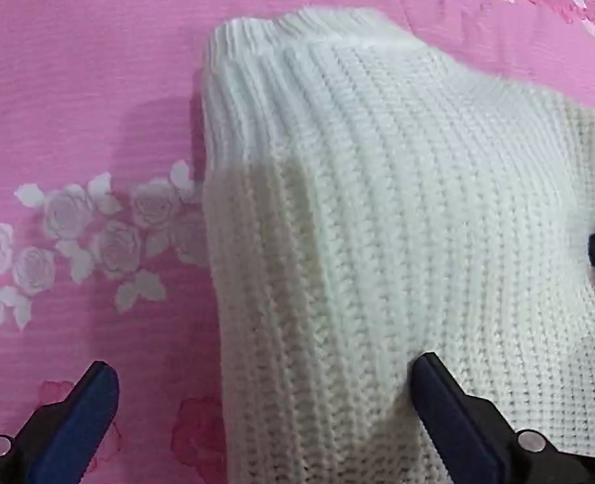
The folded white knit sweater located at (404, 282) is less than 30 centimetres from camera, true?
Yes

Find the depth of pixel (416, 273).
~11.1 centimetres

